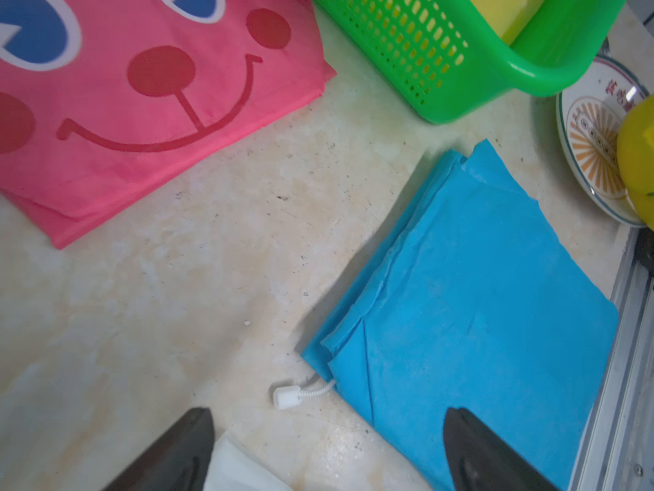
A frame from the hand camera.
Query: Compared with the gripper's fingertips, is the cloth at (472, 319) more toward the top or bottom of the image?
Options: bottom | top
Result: top
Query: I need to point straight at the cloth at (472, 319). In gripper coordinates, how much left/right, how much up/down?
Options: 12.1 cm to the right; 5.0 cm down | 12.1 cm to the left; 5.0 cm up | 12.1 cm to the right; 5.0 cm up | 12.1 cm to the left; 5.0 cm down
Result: 12.1 cm to the right; 5.0 cm down
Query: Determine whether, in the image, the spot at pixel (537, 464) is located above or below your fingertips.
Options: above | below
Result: below
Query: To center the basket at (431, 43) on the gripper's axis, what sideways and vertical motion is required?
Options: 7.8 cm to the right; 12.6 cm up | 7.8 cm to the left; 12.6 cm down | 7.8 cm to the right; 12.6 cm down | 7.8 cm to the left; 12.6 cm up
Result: 7.8 cm to the right; 12.6 cm up
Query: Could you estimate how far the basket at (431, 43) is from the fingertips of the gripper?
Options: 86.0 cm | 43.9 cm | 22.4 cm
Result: 22.4 cm
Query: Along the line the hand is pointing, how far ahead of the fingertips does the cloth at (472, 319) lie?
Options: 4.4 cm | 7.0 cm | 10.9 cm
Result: 10.9 cm
